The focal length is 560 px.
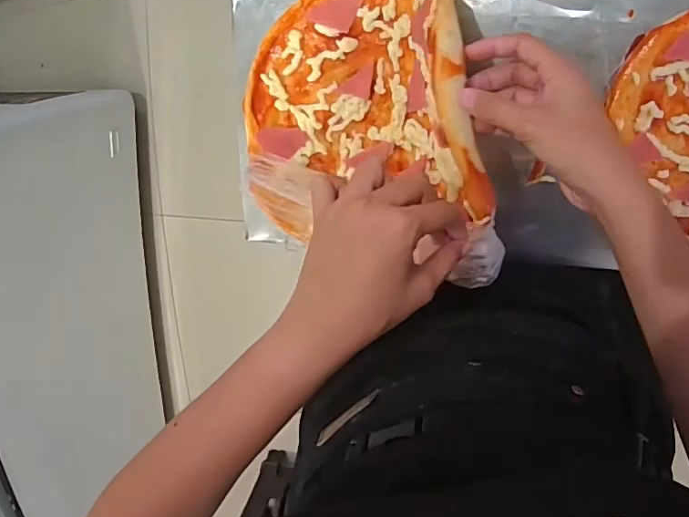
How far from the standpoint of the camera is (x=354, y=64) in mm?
433

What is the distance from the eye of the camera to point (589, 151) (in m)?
0.284

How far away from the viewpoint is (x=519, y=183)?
0.441 m

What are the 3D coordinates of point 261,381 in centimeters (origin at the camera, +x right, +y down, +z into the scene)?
(-4.7, 7.0, 31.1)

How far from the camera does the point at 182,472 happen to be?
0.305 metres

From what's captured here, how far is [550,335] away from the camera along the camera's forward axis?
0.397 meters

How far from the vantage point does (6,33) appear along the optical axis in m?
1.376

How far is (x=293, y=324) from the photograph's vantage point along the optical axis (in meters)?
0.320

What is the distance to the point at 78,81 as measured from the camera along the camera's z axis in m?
1.386

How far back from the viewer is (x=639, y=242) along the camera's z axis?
0.279 m

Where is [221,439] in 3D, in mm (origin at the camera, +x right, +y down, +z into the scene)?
(-70, 105, 306)

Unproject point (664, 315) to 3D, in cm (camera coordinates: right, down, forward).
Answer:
(18.4, 3.4, 28.3)
